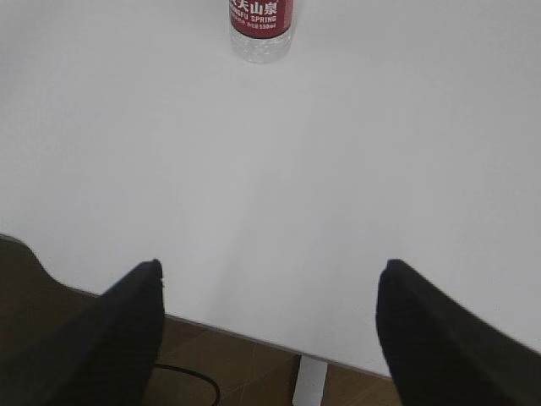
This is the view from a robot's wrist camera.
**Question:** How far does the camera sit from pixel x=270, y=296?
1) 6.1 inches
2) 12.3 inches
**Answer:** 2

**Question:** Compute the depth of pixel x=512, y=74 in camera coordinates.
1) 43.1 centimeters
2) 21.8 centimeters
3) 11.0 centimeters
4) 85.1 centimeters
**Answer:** 1

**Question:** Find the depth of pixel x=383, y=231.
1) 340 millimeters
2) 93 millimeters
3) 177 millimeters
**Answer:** 1

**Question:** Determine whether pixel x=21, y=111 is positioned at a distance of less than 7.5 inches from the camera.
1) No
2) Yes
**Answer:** 1

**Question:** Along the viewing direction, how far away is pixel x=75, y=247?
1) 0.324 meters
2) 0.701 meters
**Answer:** 1

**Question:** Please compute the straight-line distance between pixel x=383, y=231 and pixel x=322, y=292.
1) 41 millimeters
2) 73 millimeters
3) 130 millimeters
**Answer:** 2

